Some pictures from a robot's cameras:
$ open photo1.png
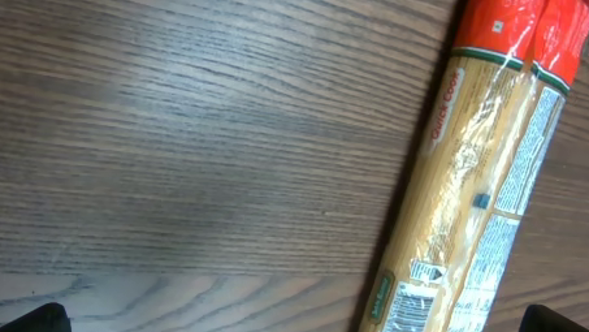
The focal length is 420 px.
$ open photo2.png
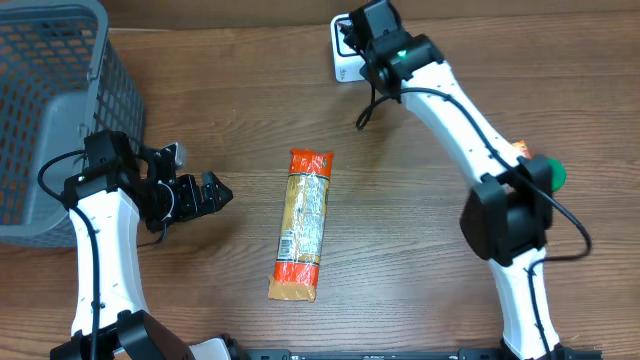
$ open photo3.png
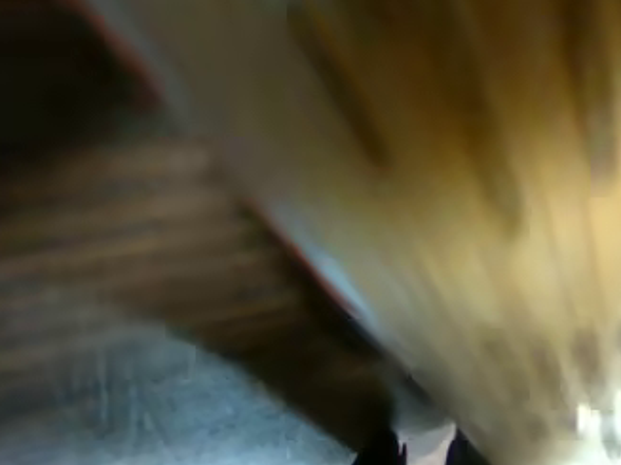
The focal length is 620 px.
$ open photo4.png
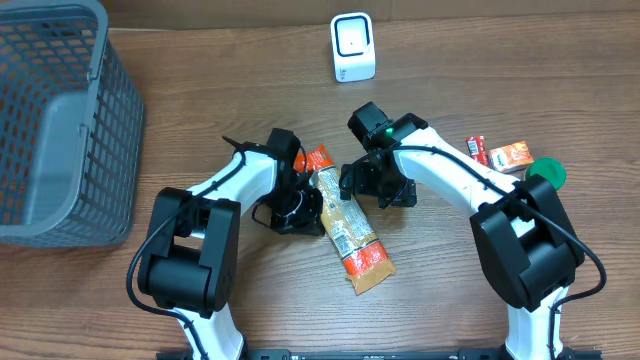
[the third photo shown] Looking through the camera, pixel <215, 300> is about 6 centimeters away.
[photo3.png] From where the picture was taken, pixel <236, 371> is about 7 centimeters away.
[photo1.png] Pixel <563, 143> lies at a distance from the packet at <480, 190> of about 11 centimeters.
